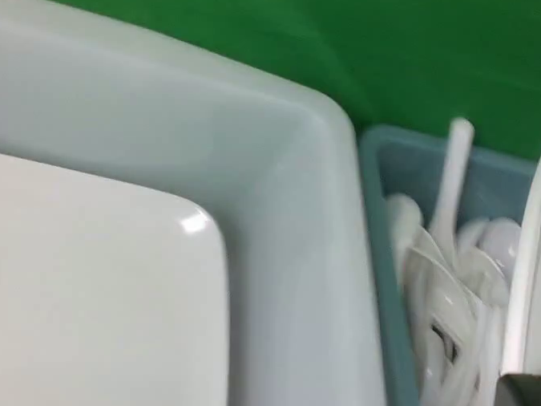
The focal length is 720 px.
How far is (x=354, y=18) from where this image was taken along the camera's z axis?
1.521 feet

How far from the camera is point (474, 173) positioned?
1.904 feet

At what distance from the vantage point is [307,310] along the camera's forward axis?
1.366 feet

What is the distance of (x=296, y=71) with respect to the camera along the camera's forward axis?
1.642 ft

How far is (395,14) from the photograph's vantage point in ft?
1.51

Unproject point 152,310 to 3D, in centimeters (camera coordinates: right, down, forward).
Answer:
(-7.4, 6.8, 45.4)

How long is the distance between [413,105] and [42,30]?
0.27 meters

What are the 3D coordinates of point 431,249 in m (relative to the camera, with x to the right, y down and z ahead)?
(0.126, 0.037, 0.559)

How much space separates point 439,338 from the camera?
1.789 feet

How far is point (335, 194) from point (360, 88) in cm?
12.2

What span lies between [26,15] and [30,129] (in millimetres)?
78

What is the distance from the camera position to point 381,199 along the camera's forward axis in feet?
1.68

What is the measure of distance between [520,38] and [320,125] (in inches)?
5.90

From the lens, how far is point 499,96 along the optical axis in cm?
52.8

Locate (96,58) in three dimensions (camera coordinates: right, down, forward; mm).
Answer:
(-96, -80, 409)

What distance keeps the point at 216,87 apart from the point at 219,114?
0.02 meters

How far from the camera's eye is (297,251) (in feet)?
1.44

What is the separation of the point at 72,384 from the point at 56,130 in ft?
0.51

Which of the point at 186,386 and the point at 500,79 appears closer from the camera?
the point at 186,386

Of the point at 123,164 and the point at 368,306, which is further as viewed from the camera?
the point at 123,164

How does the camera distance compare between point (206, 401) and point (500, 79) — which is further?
point (500, 79)
